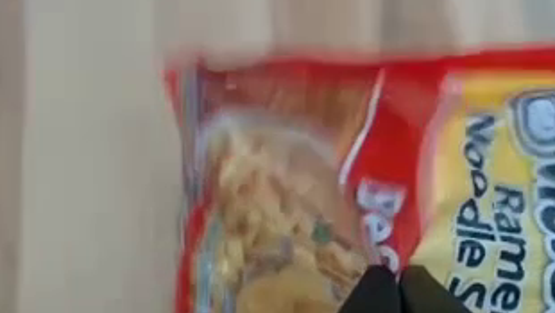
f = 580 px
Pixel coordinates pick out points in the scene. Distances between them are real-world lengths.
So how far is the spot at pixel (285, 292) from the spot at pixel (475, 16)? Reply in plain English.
About 177 millimetres.
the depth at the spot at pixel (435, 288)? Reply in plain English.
Looks like 90 millimetres.
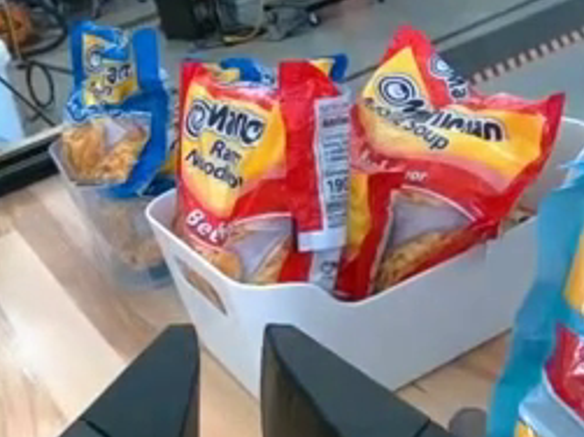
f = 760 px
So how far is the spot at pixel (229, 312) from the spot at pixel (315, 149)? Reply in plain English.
About 82 millimetres.
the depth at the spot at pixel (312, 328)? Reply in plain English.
Looks like 323 millimetres.
